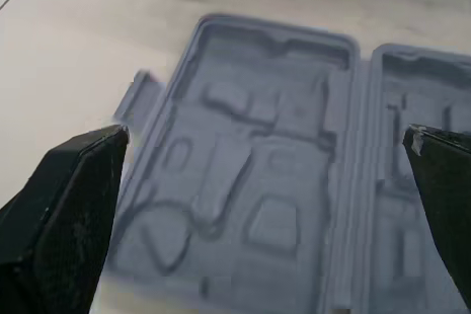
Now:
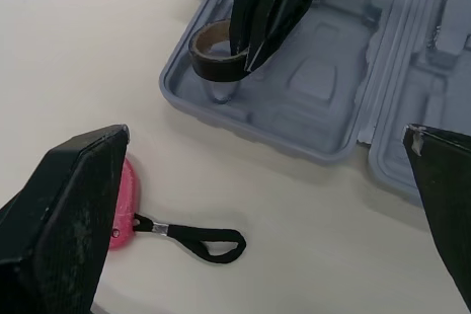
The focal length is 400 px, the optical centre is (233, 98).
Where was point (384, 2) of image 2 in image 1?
[337, 124]
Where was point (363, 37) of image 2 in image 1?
[321, 166]
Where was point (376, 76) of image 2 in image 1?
[342, 213]
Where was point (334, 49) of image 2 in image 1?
[292, 183]
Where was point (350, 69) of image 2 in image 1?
[313, 206]
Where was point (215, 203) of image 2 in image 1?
out of view
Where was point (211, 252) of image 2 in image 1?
out of view
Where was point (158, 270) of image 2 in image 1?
out of view
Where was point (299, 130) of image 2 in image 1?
[265, 294]
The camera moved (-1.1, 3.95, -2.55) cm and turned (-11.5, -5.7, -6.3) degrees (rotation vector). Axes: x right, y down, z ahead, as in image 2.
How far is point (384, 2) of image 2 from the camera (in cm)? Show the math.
Match in image 1: (337, 124)
Lens distortion: small
With the camera's turn undone = (337, 124) rotated by (11.5, 5.7, 6.3) degrees = (382, 57)
Disparity in y = 57 - 2 = 55 px
Pixels from centre = 57 - 98 = -41 px
Depth = (focal length * move down - pixels from centre * move ahead) / disparity = (400 * 3.95 - (-41) * (-2.55)) / 55 = (1580 - 104.55) / 55 = 1475.45 / 55 = 26.8 cm
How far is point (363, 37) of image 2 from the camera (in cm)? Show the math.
Match in image 1: (321, 166)
Lens distortion: small
With the camera's turn undone = (321, 166) rotated by (11.5, 5.7, 6.3) degrees = (358, 97)
Disparity in y = 97 - 37 = 60 px
Pixels from centre = 97 - 98 = -1 px
Depth = (focal length * move down - pixels from centre * move ahead) / disparity = (400 * 3.95 - (-1) * (-2.55)) / 60 = (1580 - 2.55) / 60 = 1577.45 / 60 = 26.3 cm
